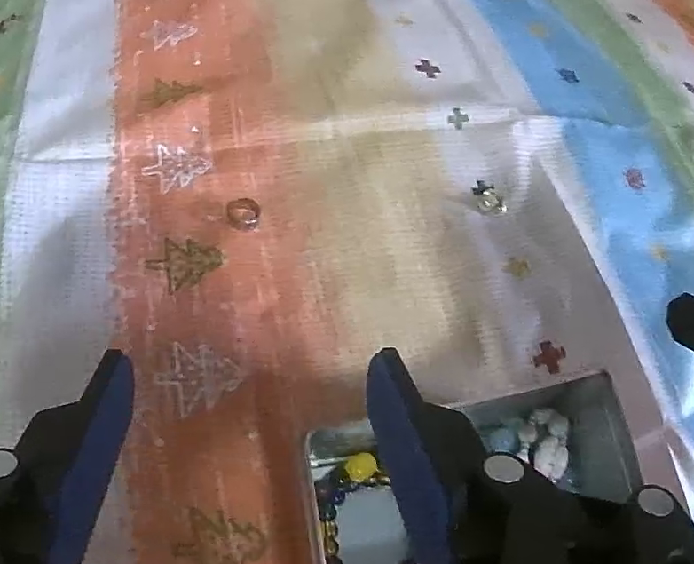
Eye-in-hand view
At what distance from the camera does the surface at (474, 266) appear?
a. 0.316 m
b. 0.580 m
a
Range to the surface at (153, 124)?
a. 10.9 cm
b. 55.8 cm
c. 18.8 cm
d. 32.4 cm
d
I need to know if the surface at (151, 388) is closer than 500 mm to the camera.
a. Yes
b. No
a
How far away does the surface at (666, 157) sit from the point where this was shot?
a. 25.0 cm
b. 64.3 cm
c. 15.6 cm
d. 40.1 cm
d
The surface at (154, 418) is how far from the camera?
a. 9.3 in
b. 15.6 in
a
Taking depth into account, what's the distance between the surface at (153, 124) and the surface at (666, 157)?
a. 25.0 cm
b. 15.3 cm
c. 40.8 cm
c
